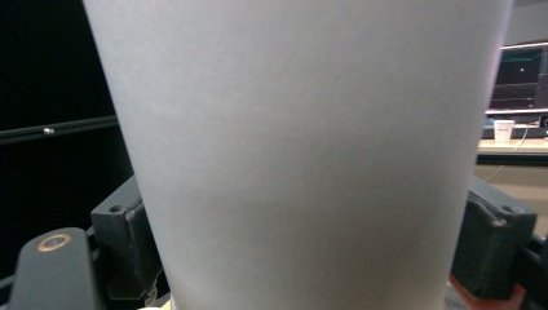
Q: Looking at this photo, is the spot at (94, 106) farther from the camera than the spot at (40, 87)?
A: Yep
Q: From the camera, how far is the spot at (47, 165)? Tell me briefly.
A: Somewhere near 927 mm.
Q: What's the spatial distance between the spot at (496, 122) and the spot at (84, 91)? Answer in a sentence.
A: It comes to 1773 mm.
Q: Estimate the camera's range to the spot at (100, 156). Answer in a sentence.
A: I'd estimate 1080 mm.
Q: Tell me how far into the scene the spot at (93, 184) sits, measured from the camera. Answer in a sentence.
A: It's 1068 mm away.
Q: how far behind the spot at (84, 91), depth-wise, is the spot at (496, 122)? Tell me briefly.
A: Around 303 mm, I think.
